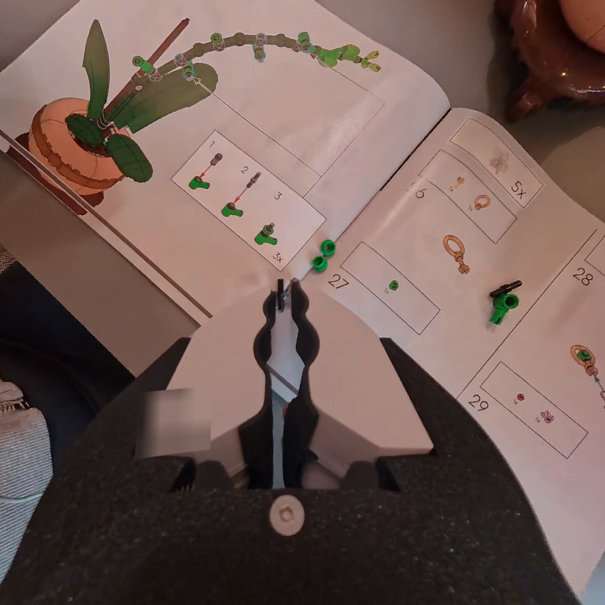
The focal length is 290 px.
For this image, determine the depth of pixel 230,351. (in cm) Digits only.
8.8
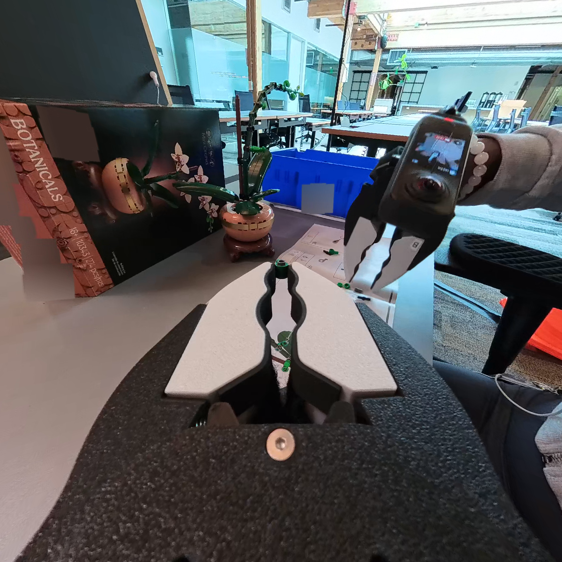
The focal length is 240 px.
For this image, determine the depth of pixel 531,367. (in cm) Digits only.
104.4
